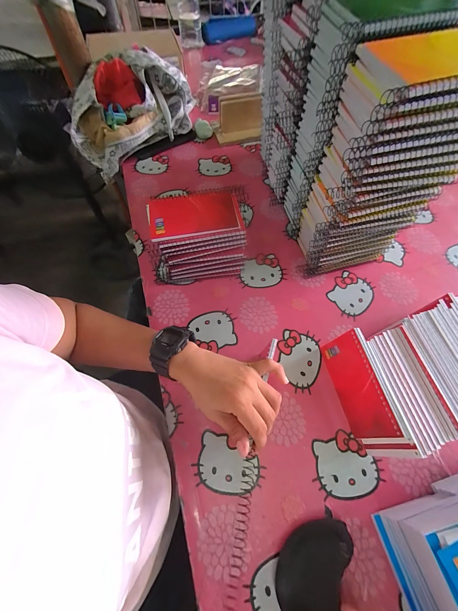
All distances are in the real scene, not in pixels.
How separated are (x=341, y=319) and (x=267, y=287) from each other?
0.446 feet

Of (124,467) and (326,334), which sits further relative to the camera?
(326,334)

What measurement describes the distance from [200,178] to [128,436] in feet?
1.779

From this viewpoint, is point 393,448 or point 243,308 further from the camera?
point 243,308

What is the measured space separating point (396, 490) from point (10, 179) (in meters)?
2.149

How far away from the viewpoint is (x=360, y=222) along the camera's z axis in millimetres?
337

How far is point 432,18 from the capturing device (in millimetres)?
252

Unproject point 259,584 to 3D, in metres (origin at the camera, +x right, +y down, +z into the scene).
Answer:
(0.034, 0.312, 0.269)

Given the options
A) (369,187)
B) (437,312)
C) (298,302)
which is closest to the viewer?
(369,187)

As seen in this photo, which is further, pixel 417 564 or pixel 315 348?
pixel 315 348

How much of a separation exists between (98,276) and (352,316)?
1410 millimetres

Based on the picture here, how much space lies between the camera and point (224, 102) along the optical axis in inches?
22.68

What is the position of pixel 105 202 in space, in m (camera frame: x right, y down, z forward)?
(-0.724, -0.600, 1.409)

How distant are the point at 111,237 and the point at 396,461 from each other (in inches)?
60.26

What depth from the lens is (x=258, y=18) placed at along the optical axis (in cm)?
87.1

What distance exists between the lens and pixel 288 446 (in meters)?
0.327

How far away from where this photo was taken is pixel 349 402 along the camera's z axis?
12.94 inches

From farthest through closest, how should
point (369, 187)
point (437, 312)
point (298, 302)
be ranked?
point (298, 302)
point (437, 312)
point (369, 187)

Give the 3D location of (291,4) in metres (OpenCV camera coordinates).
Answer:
(0.090, -0.436, 0.350)

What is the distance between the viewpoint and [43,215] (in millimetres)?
1475

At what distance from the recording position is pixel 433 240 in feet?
1.601

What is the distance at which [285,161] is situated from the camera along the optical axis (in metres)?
0.452

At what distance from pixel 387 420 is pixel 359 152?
0.292 metres
